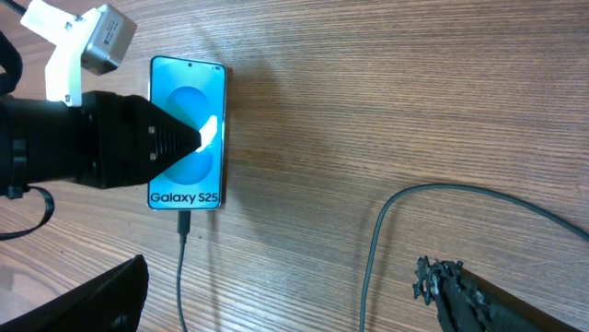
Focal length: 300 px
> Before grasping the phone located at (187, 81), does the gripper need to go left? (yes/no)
yes
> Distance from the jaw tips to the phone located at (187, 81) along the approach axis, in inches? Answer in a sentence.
The axial distance from the jaws to the phone located at (187, 81) is 8.1 in.
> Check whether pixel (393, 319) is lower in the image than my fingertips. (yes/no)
Yes.
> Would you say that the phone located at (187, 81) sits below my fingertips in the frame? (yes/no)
No.
